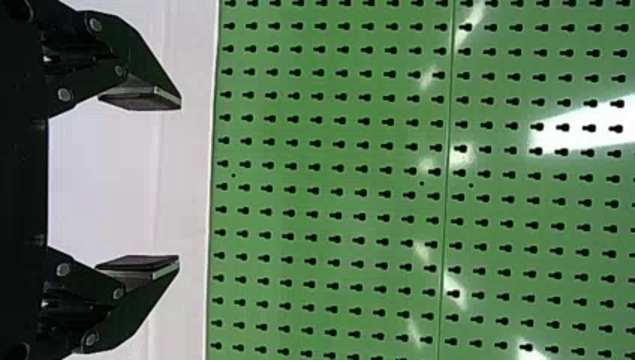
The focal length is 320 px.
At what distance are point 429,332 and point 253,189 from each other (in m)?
0.47

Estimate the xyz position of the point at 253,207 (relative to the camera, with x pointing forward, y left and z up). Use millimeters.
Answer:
(694, 140, -53)

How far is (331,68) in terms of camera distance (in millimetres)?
680

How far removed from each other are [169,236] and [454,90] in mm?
670

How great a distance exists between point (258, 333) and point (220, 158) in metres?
0.39

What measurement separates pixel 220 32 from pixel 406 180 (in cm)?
51.2

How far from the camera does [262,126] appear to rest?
0.69 m

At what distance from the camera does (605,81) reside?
635 millimetres

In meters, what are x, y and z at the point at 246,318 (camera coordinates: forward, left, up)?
(0.694, 0.157, -0.292)

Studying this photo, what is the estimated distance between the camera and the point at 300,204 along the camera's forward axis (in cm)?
68.7

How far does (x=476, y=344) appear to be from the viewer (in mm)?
656

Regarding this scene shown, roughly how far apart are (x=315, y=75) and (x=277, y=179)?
0.23 meters

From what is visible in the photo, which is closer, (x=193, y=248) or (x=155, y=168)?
(x=155, y=168)

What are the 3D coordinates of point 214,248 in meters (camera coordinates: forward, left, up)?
(0.700, 0.226, -0.141)

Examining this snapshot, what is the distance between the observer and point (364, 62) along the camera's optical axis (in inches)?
26.56

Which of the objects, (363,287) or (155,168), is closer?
(155,168)

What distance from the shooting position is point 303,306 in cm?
68.5

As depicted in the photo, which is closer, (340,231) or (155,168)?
(155,168)

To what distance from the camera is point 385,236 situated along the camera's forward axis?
0.67 meters

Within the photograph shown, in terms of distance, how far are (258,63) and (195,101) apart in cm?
15.7

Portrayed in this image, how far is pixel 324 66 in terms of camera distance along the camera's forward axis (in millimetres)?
682
